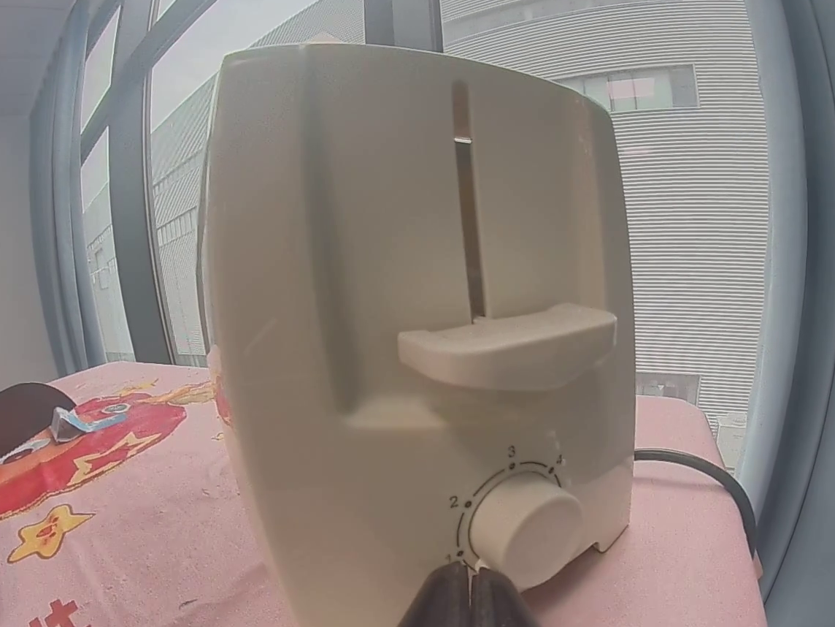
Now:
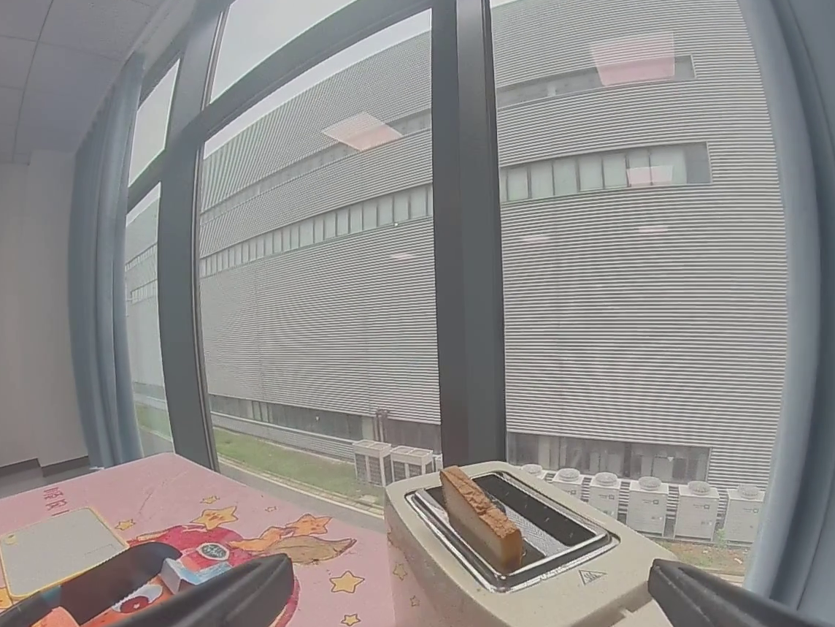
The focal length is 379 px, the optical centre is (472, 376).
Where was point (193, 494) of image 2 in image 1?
[121, 378]
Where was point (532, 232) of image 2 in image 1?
hidden
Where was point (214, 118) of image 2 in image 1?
[157, 41]
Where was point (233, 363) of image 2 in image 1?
[190, 284]
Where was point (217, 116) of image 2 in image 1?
[160, 39]
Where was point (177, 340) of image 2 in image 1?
[135, 271]
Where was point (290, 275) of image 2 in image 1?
hidden
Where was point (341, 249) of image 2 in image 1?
hidden
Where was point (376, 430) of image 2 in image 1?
hidden
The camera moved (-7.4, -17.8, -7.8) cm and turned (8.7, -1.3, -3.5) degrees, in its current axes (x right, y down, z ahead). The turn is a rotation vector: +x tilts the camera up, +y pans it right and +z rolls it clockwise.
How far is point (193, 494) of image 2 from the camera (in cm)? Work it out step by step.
In image 1: (121, 378)
Lens distortion: too large to triangulate
Estimated depth ≈ 61.9 cm
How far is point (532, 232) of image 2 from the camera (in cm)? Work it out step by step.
In image 1: hidden, so can't triangulate
Estimated depth ≈ 73.7 cm
